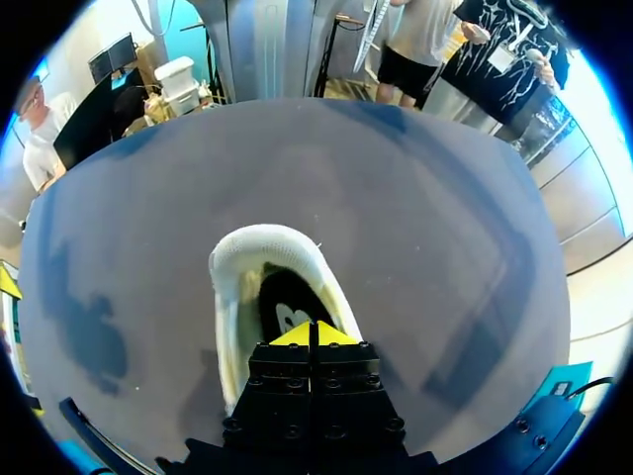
Which has the lower depth value, the black insole near (282, 302) or the spot at (205, 320)?
the black insole near (282, 302)
Give the depth of the spot at (357, 178) relative to the camera.
24 centimeters
The spot at (468, 369) or the spot at (155, 157): which one is nearer the camera?
the spot at (468, 369)
Please determine how far apart the spot at (384, 185) and the black insole near (282, 302) are.
19 centimeters
